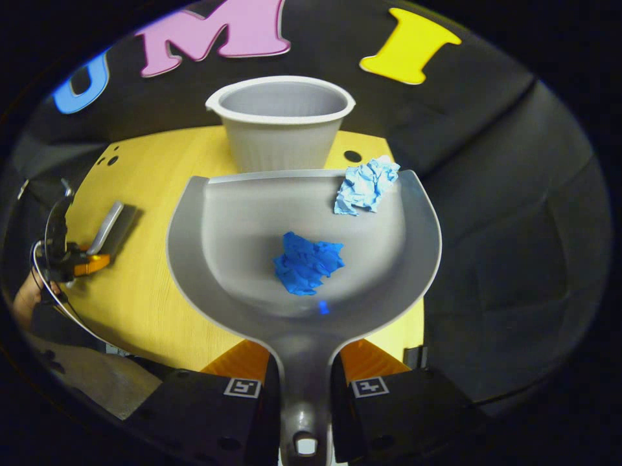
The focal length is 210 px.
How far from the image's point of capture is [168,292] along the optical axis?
0.956ft

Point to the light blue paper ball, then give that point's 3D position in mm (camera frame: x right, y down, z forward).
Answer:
(365,186), at (48, -47, 173)

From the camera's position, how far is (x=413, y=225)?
0.518 ft

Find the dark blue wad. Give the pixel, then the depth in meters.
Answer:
[308,263], 0.155 meters

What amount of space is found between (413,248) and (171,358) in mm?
412

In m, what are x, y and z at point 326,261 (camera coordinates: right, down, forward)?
(0.012, 0.025, 0.159)

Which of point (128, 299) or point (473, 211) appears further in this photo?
point (473, 211)

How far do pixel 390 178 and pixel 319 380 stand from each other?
184 mm

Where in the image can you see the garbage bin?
(280,123)

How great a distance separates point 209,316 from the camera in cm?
10.3

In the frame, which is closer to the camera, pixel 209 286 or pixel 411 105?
pixel 209 286

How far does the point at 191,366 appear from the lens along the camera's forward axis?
0.783 ft

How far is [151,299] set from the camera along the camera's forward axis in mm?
278

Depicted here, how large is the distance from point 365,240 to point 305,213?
0.056 meters

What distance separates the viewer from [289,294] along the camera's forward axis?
0.150 meters

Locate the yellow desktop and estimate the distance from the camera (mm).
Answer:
[144,285], 286 mm

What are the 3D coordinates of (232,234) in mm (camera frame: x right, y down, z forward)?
(-66, 1, 166)

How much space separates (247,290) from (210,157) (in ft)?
1.399

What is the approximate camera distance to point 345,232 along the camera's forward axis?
0.560 feet

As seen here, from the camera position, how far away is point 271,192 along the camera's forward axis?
6.98 inches

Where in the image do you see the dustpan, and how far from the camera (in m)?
[248,227], 0.169 m

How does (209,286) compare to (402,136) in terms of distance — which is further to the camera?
(402,136)
